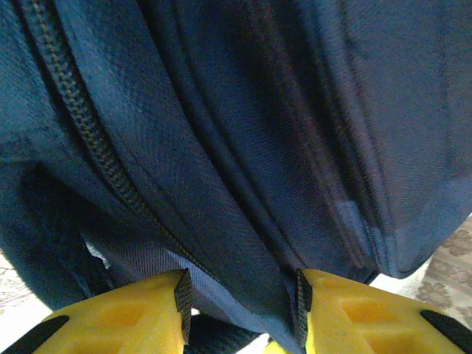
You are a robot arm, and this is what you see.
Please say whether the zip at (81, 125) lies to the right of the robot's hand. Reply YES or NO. NO
